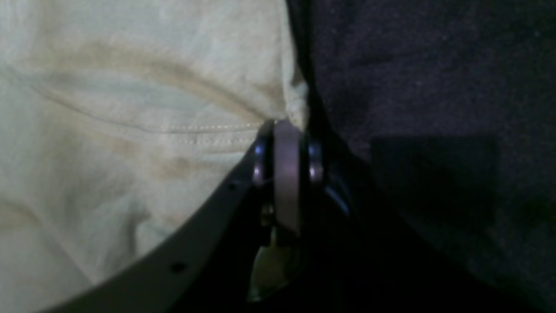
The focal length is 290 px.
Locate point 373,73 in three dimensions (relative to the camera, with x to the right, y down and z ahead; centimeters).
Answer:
(3.5, -3.0, 10.6)

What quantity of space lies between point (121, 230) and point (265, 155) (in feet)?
0.311

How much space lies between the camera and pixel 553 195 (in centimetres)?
9.3

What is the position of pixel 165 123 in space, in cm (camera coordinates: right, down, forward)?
(-5.1, -1.5, 13.5)

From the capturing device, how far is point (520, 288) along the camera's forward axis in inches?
3.93

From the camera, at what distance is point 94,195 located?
148 millimetres

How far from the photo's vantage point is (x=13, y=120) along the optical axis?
0.527 feet

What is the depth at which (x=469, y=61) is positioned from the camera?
0.095 meters

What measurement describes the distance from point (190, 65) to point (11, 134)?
0.112 metres

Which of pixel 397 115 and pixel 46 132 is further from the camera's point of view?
pixel 46 132

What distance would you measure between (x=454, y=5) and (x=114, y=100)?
14.6 centimetres

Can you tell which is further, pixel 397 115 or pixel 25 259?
pixel 25 259

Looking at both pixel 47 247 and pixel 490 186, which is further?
pixel 47 247

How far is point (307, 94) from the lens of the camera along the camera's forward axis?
0.111m

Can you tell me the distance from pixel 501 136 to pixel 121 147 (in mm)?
160

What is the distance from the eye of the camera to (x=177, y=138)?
0.133 m

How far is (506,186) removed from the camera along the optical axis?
9.7 cm

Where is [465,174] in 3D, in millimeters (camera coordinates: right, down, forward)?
(68, 7, 100)

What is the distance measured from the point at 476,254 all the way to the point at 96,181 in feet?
0.562

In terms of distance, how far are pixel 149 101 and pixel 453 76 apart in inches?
4.96

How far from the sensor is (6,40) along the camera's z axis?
159 millimetres
